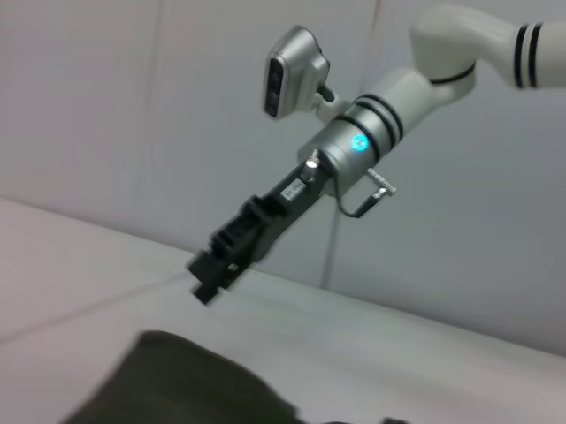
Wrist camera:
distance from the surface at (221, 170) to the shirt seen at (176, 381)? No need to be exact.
18 inches
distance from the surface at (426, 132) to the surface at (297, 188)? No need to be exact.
14 inches
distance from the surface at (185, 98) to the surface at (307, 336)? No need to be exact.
17 inches
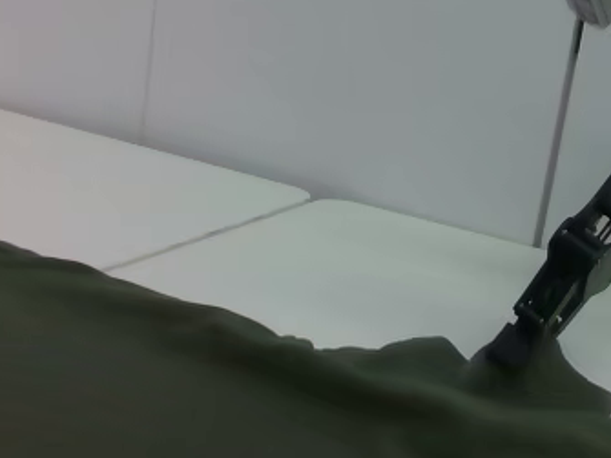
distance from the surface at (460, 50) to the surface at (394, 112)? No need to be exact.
3 inches
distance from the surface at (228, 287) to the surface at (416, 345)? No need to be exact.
5 inches
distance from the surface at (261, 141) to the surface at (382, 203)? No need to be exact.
4 inches
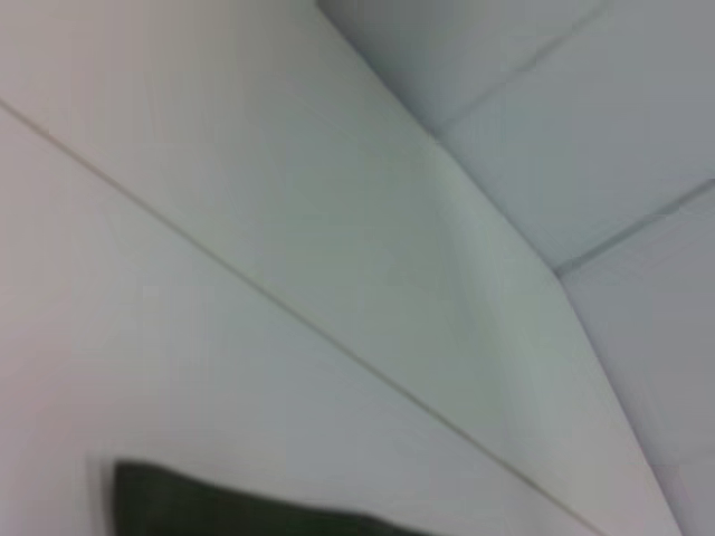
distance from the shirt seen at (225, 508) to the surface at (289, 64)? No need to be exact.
18 inches
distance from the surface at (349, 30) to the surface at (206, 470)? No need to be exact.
27 inches
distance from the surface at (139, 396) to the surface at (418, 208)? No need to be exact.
19 inches
